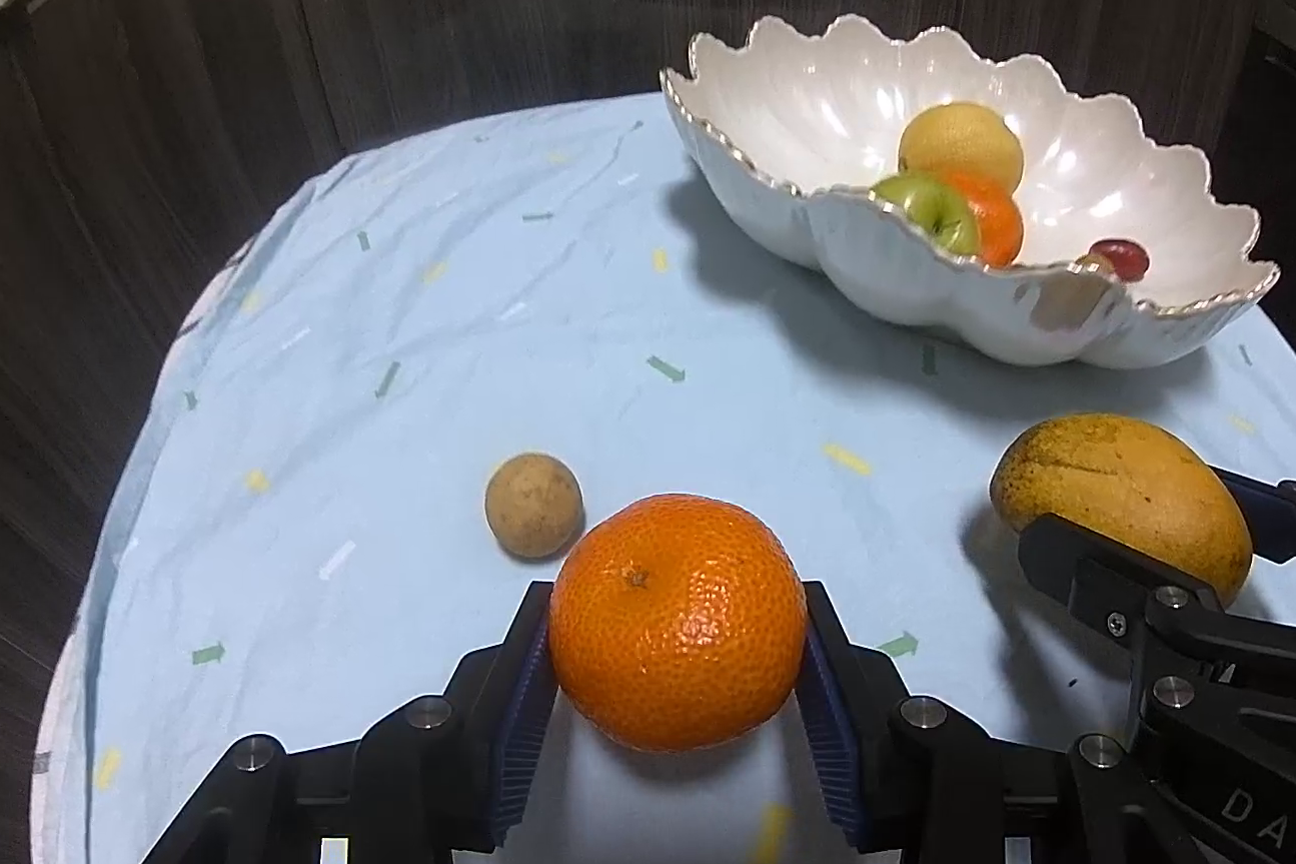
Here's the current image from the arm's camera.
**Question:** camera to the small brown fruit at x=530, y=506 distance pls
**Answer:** 15.0 centimetres

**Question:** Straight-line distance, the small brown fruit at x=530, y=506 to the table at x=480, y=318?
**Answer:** 10.3 centimetres

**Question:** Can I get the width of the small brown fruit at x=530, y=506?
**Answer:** 2.6 centimetres

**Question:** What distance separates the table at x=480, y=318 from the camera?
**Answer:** 22.3 centimetres

